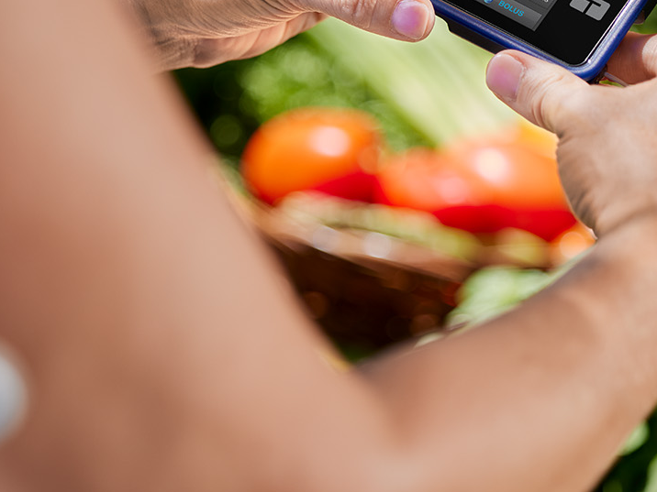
**The red tomato seen at (313, 155) — how long is it?**
76 mm

**checking depth order, the blue pump case or the red tomato seen at (313, 155) nearer the camera?**
The blue pump case

